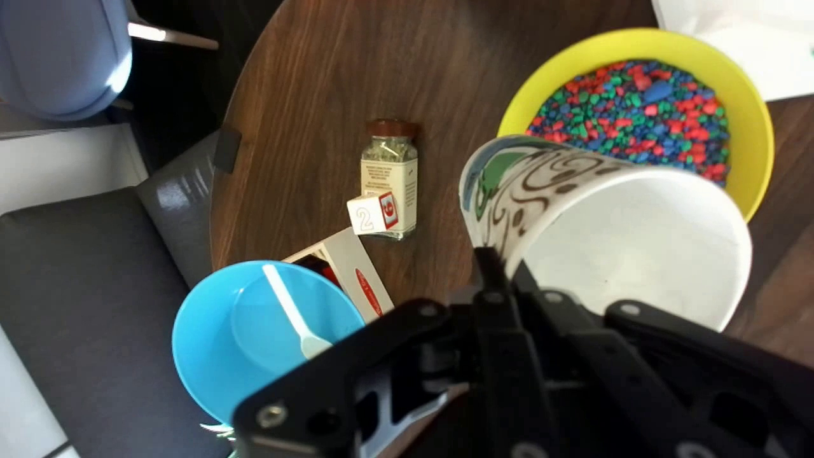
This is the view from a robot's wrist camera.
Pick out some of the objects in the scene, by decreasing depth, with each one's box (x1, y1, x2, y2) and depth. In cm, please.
1. gray chair: [0, 0, 218, 121]; 133.5 cm
2. gray chair: [0, 132, 230, 458]; 127.5 cm
3. blue bowl: [172, 261, 364, 425]; 47.4 cm
4. white plastic spoon: [263, 264, 331, 359]; 44.7 cm
5. glass spice jar: [361, 119, 418, 240]; 40.6 cm
6. yellow bowl: [498, 29, 774, 221]; 30.6 cm

